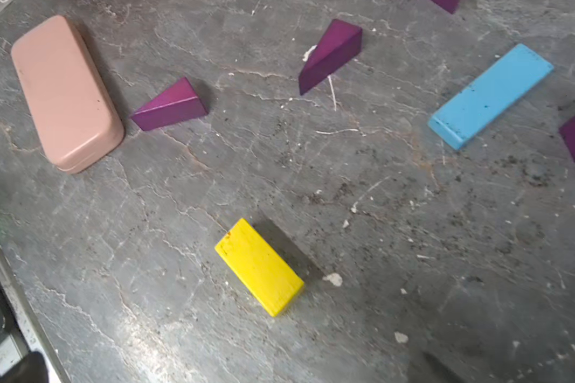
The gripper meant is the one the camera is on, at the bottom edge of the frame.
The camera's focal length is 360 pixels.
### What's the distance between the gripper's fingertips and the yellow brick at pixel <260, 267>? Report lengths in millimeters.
About 149 millimeters.

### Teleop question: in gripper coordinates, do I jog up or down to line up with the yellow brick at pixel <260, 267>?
Down.

